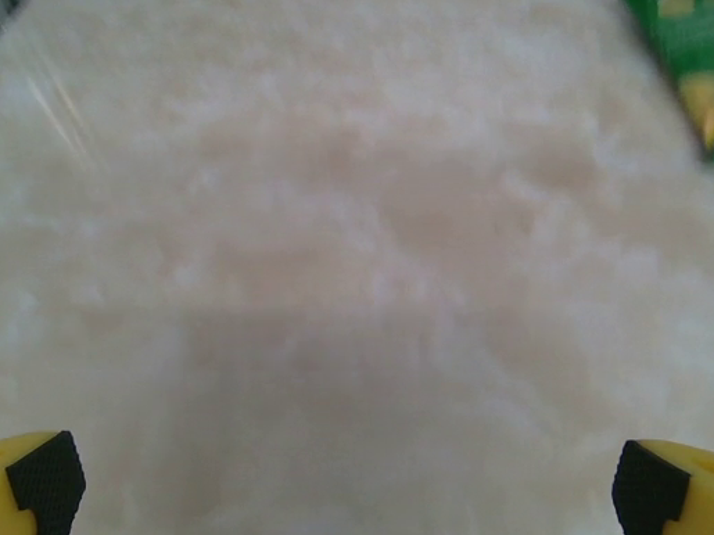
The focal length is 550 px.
Judging by eye, point (574, 214) is 0.253 metres from the camera.
Ranking point (485, 178) and point (419, 71) by depth, the farther comes out as point (419, 71).
The difference in camera distance, point (671, 222) minus point (645, 473), is 0.161 metres.
A string stretched from point (703, 128) to point (485, 178) would measure 0.111 metres.
The z-distance from the camera to point (703, 128) is 0.271 metres.
In camera coordinates, point (257, 194) has a depth of 0.265 metres.
The 3D distance between point (419, 71) and point (257, 194) comes to 0.129 metres.
